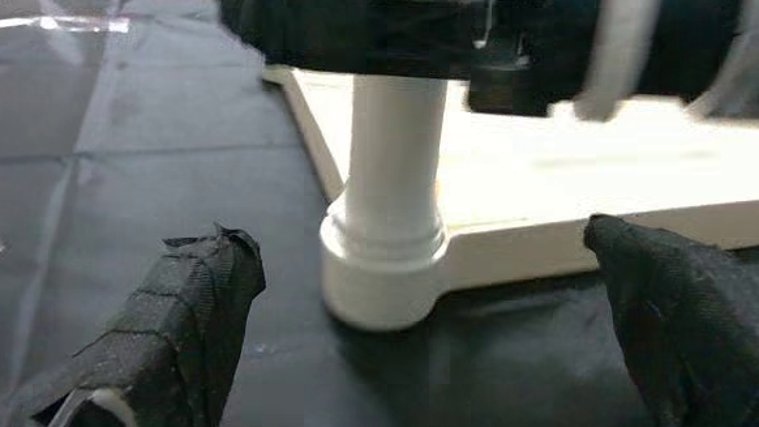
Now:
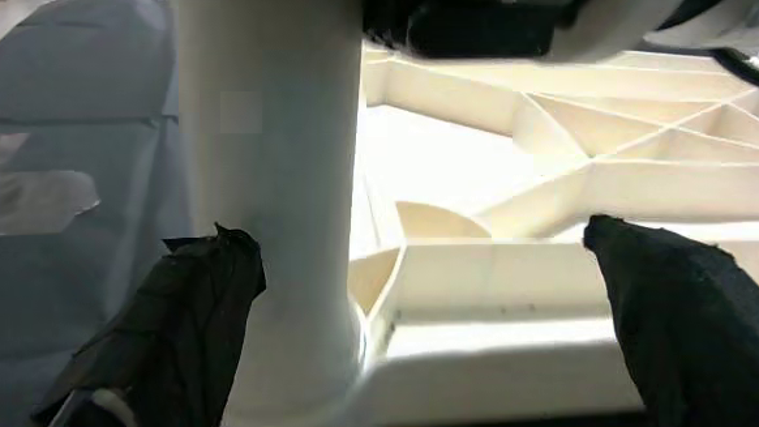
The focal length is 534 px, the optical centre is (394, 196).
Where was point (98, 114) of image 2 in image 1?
[5, 155]
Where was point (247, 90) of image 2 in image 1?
moved
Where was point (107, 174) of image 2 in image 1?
[13, 218]
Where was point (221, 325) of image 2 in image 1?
on the gripper
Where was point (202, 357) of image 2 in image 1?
on the gripper
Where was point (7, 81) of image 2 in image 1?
out of view
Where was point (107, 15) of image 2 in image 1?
[18, 50]
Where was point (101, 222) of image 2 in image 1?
[4, 269]
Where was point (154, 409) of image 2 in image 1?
on the gripper
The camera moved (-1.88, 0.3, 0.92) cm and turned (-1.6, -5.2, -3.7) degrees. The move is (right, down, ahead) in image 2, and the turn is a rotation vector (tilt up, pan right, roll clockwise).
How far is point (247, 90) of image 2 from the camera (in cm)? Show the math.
In image 1: it moved, so can't triangulate
Estimated depth: about 9.8 cm
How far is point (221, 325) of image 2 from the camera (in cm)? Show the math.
In image 1: it moves with the camera, so can't triangulate
Estimated depth: about 8.3 cm
